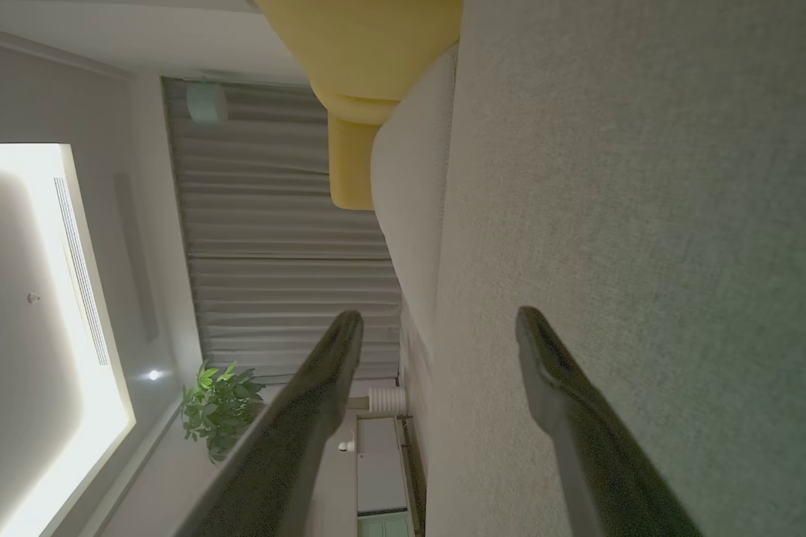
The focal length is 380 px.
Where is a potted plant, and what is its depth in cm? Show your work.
Pixel: (222, 403)
Endpoints: (192, 438), (244, 370)
Apparent size = sqrt((244 - 192)^2 + (438 - 370)^2) = 86 px
Actual size ≈ 73.1 cm
Depth = focal length * actual size / apparent size = 380 * 73.1 / 86 = 323.0 cm
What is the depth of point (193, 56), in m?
2.336
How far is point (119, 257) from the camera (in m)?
3.066
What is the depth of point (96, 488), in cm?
262.2
